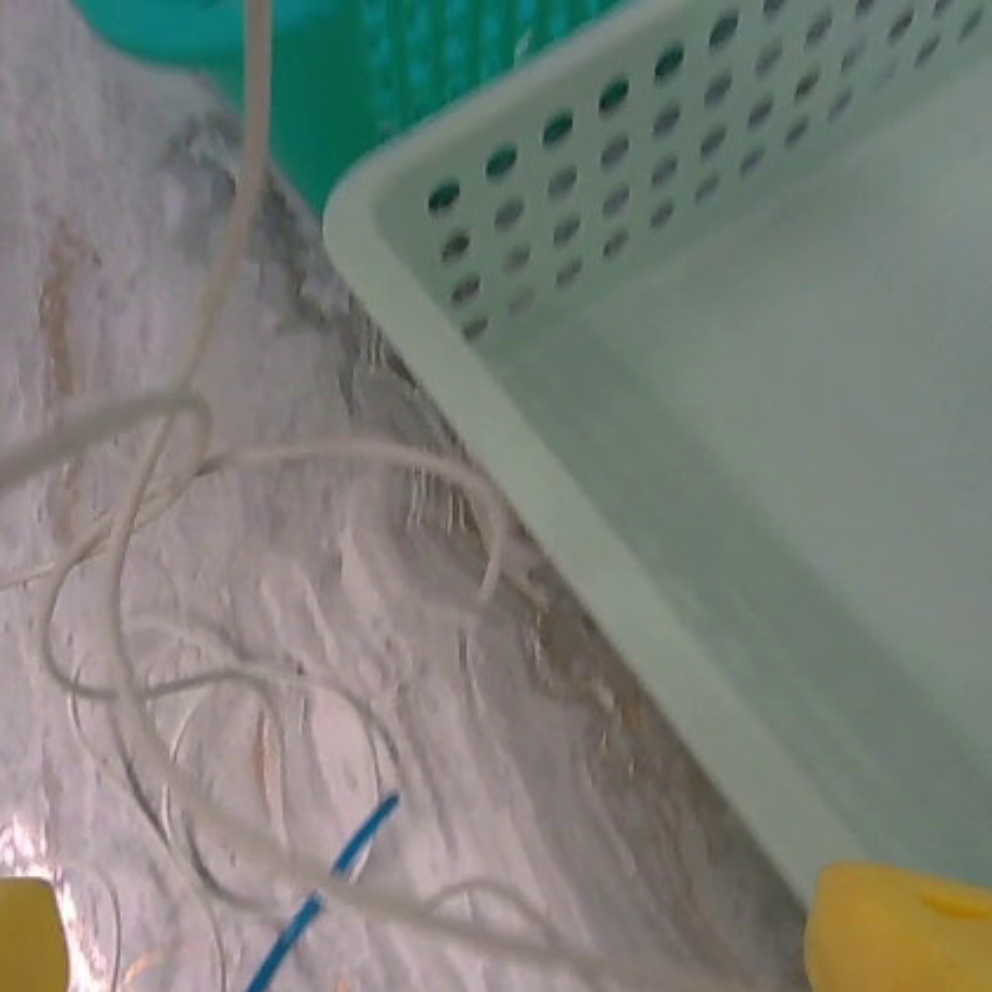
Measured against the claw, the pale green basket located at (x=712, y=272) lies right.
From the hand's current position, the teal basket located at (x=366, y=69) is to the left.
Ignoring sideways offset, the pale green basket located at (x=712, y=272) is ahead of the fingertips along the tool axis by 7.8 inches.
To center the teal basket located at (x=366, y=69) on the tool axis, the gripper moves 0.5 inches left and 3.4 inches up.
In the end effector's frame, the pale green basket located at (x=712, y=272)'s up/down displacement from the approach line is 1.5 inches up.
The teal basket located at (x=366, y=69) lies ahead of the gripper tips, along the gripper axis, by 6.4 inches.
